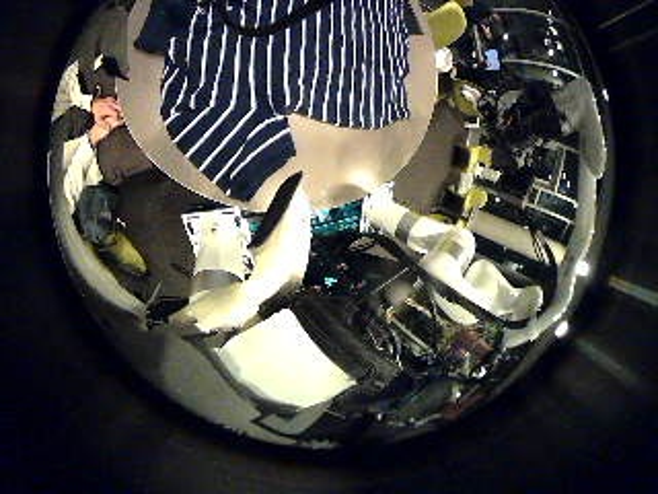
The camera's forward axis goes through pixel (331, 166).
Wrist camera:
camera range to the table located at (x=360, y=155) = 34.6 cm.
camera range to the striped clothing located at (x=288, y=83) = 22.9 cm.
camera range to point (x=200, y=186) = 19.7 cm.
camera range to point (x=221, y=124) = 19.2 cm.
